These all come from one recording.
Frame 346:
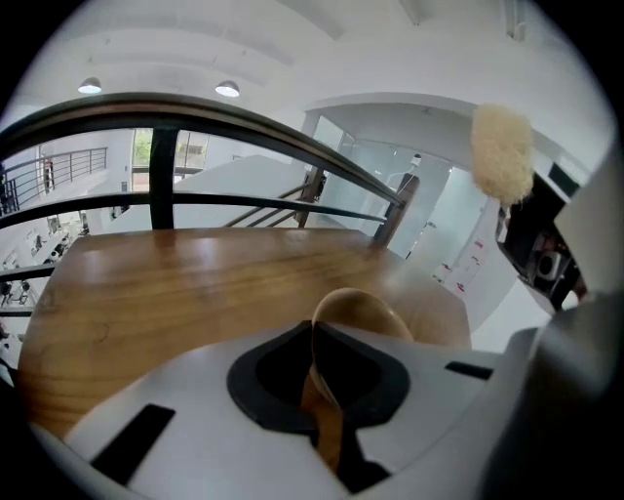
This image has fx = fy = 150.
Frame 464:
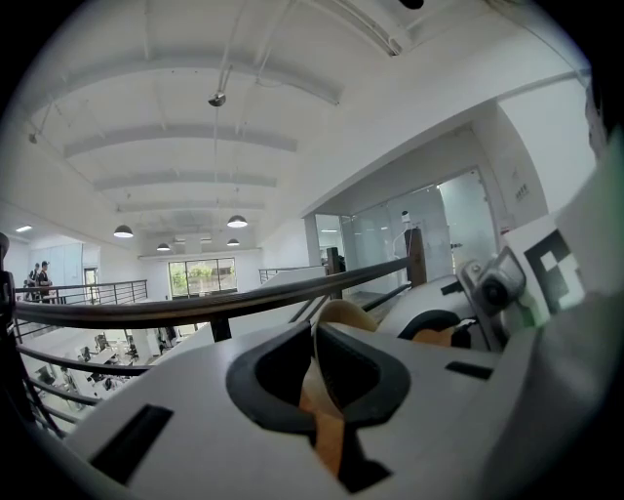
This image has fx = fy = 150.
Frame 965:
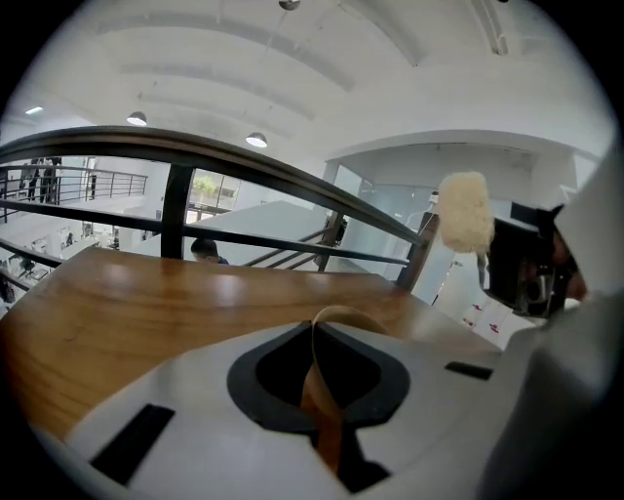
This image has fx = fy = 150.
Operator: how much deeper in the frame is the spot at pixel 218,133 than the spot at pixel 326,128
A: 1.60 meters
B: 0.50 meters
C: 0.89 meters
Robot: A
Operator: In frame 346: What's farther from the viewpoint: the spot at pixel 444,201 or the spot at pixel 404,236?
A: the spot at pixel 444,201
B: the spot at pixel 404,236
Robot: B
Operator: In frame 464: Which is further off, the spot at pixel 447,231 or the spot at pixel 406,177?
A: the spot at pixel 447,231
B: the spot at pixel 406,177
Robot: B
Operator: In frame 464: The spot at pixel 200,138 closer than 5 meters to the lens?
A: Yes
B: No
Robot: A
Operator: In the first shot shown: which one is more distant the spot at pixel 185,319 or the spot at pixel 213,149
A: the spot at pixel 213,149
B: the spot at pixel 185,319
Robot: A
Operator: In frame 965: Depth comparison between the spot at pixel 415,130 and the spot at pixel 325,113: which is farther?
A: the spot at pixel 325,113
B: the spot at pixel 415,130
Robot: A
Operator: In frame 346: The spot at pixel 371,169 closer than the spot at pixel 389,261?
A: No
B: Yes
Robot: A
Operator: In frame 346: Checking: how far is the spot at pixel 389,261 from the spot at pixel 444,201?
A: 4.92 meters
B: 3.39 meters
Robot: B
